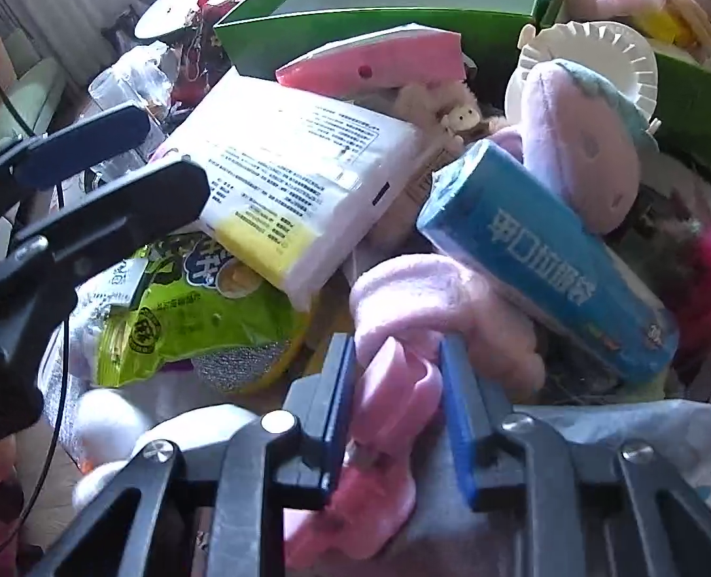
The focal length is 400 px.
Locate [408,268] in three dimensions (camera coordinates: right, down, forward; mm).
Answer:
(18, -7, 138)

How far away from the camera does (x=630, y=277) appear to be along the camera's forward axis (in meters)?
0.115

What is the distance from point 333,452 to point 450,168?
0.090 metres

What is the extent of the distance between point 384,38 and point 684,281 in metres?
0.177

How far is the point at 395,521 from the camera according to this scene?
3.82 inches

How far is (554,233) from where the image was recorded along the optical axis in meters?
0.110

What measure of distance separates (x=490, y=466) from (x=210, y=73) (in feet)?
2.444

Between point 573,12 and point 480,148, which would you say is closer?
point 480,148

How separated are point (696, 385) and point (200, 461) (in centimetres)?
20.1

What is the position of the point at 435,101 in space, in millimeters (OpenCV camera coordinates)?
(37, -88, 173)

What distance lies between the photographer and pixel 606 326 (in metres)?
0.115

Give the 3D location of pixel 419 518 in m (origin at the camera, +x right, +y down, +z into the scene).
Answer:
(0.016, 0.065, 0.098)

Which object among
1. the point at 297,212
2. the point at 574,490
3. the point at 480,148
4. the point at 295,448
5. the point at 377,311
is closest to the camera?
the point at 574,490

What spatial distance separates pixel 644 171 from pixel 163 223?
10.09 inches

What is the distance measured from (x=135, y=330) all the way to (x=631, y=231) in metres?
0.234

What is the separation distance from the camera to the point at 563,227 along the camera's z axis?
0.110 metres

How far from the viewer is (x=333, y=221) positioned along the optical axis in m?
0.155

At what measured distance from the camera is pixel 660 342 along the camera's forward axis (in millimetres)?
115

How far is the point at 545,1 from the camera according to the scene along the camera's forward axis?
19.1 centimetres

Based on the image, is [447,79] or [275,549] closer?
[275,549]

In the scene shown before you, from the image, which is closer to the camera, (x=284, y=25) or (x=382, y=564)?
(x=382, y=564)

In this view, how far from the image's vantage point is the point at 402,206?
16.7 cm

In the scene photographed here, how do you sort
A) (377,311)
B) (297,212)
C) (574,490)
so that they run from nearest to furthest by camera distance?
(574,490)
(377,311)
(297,212)
